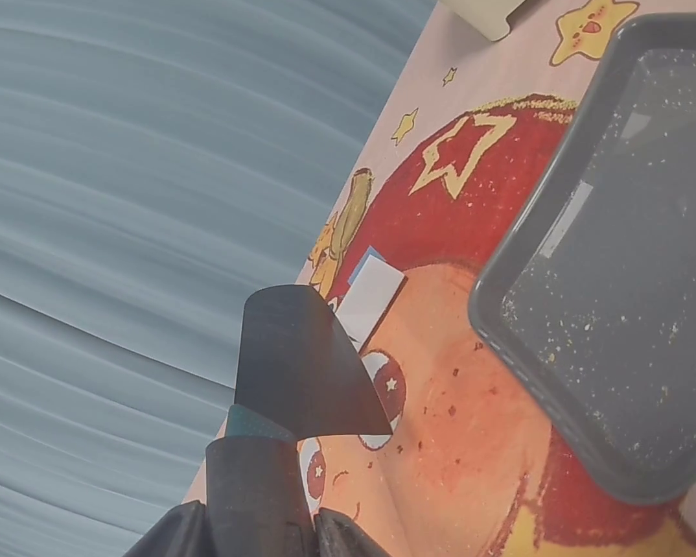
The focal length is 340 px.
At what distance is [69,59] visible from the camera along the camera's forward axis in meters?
0.614

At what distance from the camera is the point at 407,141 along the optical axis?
0.323 meters

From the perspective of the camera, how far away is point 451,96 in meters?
0.275

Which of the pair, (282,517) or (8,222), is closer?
(282,517)

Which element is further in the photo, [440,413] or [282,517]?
[440,413]

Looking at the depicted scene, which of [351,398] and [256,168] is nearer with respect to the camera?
[351,398]

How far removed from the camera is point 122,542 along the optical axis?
1191mm

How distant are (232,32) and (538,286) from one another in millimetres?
933

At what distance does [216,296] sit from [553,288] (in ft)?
3.097

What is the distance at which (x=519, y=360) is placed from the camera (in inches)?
4.57

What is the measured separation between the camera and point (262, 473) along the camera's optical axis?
75mm

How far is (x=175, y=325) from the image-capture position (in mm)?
936

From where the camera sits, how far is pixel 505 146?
192mm

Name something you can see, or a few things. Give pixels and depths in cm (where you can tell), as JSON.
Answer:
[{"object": "knife", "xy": [304, 368], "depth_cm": 13.0}, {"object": "dark grey plate", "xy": [677, 271]}]

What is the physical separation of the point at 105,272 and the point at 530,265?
3.342 ft

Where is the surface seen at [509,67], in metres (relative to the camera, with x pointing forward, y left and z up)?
(0.213, -0.115, 0.144)

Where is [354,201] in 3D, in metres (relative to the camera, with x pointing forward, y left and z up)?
(0.386, -0.009, 0.087)

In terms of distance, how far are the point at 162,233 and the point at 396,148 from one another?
771 millimetres
